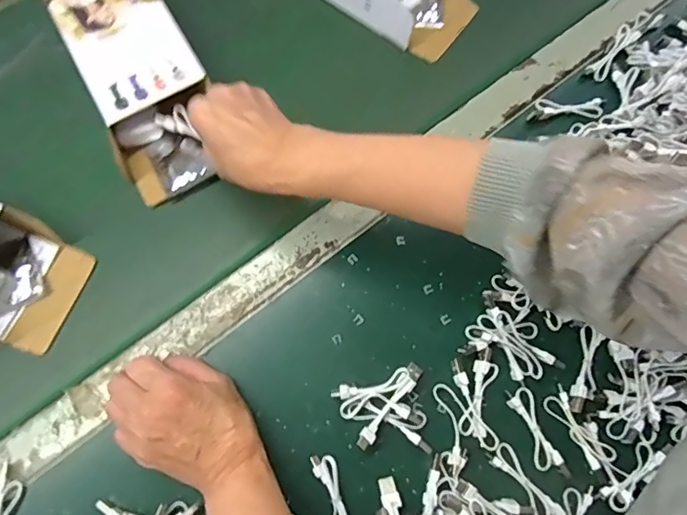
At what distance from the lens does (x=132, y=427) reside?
1.187ft

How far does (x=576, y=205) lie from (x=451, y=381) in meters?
0.19

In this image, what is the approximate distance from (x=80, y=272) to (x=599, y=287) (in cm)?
41.6

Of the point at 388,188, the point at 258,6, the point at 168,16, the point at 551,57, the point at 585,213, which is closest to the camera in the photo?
the point at 585,213

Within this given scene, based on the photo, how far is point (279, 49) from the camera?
1.982 feet

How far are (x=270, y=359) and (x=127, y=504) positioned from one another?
154mm

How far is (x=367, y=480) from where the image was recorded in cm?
39.4

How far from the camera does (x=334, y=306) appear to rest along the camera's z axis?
0.43 meters

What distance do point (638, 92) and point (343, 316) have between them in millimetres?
361

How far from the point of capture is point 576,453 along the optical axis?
1.316 ft

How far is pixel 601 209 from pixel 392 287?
197mm

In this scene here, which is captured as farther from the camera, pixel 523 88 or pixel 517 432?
pixel 523 88

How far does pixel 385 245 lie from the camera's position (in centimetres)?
45.4

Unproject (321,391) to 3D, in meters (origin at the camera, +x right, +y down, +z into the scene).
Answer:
(-0.018, 0.112, 0.413)

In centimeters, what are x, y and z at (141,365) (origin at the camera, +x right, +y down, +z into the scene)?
(-15.3, 8.2, 37.7)

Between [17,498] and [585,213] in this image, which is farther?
[17,498]

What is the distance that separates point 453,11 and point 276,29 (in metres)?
0.21

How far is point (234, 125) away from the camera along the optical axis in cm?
37.8

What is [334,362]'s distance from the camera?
420mm

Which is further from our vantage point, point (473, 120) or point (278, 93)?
point (278, 93)

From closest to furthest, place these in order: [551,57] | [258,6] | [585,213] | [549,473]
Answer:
[585,213], [549,473], [551,57], [258,6]

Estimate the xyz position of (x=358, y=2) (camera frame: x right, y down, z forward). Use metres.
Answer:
(0.016, -0.268, 0.521)

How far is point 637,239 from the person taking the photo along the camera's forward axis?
26.1 cm
